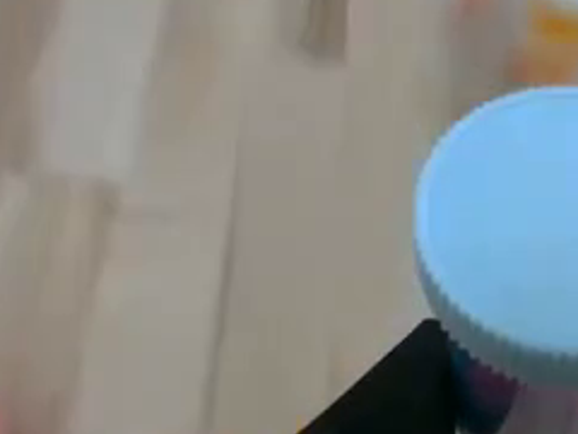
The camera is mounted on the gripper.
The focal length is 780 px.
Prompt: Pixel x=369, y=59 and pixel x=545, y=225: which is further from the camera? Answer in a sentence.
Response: I think pixel x=369, y=59.

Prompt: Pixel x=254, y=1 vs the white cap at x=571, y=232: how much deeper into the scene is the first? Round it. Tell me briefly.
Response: Just about 35 cm.

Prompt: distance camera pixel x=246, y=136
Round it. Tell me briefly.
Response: 36 cm.

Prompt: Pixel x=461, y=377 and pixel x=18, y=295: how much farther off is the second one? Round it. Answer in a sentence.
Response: It's 23 cm deeper.

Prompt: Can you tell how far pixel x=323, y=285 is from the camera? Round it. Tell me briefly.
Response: Depth: 32 cm.

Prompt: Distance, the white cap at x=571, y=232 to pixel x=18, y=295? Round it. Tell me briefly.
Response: Close to 28 cm.

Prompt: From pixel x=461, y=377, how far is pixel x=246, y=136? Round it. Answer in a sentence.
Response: That's roughly 29 cm.

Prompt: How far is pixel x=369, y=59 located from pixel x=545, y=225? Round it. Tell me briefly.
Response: Estimated: 34 cm.

